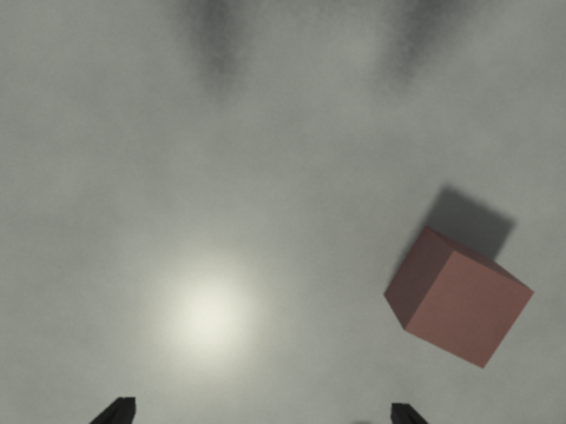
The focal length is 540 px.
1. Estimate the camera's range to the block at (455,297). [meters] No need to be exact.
Maybe 0.22 metres.
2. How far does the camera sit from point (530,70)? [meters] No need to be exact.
About 0.24 metres from the camera.
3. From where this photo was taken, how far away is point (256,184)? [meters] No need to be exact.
That's 0.25 metres.
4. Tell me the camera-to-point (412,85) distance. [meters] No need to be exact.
Roughly 0.24 metres from the viewpoint.
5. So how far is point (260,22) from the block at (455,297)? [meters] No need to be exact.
Looks like 0.14 metres.
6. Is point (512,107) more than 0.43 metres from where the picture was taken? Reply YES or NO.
NO.
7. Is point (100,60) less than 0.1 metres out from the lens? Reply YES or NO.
NO.
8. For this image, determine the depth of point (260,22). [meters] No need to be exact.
0.23 metres from the camera.
